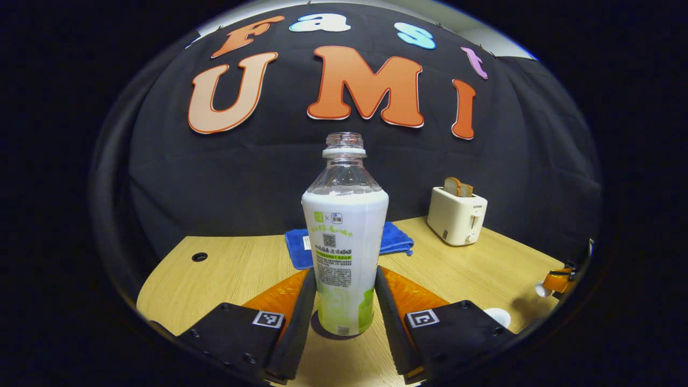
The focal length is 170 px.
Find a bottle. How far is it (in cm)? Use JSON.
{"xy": [345, 237], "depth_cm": 10.0}
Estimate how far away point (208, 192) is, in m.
0.414
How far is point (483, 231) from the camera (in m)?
0.424
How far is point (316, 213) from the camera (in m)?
0.102
